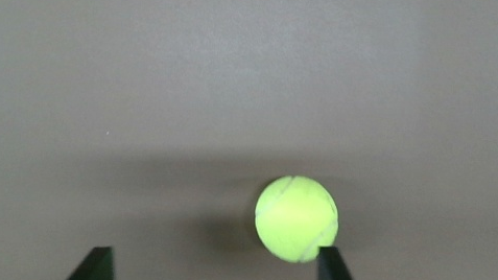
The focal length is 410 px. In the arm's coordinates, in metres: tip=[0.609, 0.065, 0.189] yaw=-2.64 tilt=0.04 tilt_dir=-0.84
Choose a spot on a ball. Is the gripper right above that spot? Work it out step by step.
Ball: pixel (296, 218)
Spot straight below the gripper: (230, 171)
Gap right in the image ≈ 0.047 m
Gap up in the image ≈ -0.026 m
Image right, in the arm's axes = (cos(yaw), sin(yaw)) = (cos(-2.64), sin(-2.64)) = (-0.877, -0.481)
Image up, in the arm's axes = (-sin(yaw), cos(yaw)) = (0.481, -0.877)
Move = gap right × image right + gap up × image up = 0.047 × (-0.877, -0.481) + (-0.026) × (0.481, -0.877) = (-0.054, 0.000) m
New position = tip + move = (0.609, 0.065) + (-0.054, 0.000) = (0.555, 0.065) m
Length of the move = √((-0.054)² + 0.000²) = 0.054 m
Lined up (within 0.02 m)? 0.054 ≥ 0.02, so no
